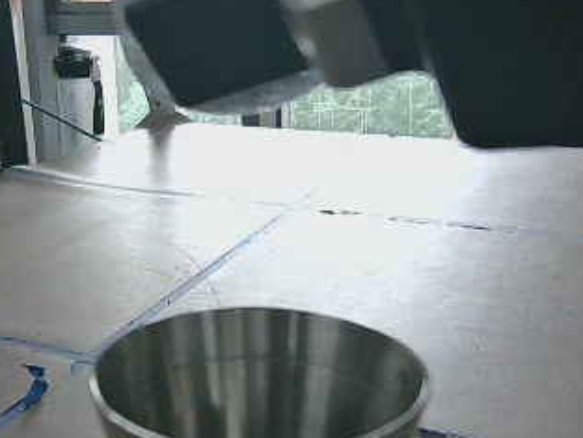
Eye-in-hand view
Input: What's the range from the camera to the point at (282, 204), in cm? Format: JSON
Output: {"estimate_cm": 97}
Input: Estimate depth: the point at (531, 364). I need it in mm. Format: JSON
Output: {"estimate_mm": 602}
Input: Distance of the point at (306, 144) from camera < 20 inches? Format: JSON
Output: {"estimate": false}
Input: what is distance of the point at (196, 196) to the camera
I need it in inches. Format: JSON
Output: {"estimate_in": 39}
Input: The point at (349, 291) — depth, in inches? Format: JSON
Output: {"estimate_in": 28}
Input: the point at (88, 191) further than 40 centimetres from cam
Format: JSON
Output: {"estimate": true}
